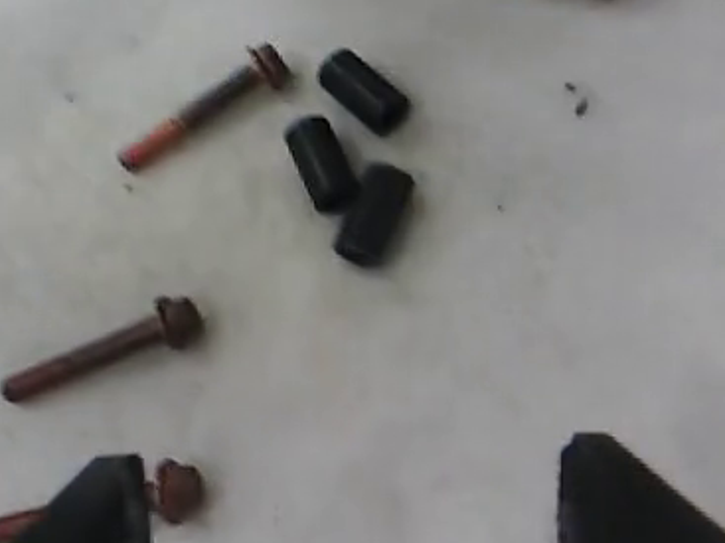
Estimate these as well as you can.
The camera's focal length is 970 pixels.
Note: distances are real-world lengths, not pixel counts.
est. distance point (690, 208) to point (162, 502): 188 millimetres
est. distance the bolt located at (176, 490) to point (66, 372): 65 millimetres
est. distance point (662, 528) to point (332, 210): 256 millimetres
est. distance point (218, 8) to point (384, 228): 133 millimetres
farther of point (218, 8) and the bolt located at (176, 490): Point (218, 8)
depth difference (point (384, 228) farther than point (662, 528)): 235 millimetres
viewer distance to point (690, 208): 311 millimetres
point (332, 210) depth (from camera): 337 millimetres
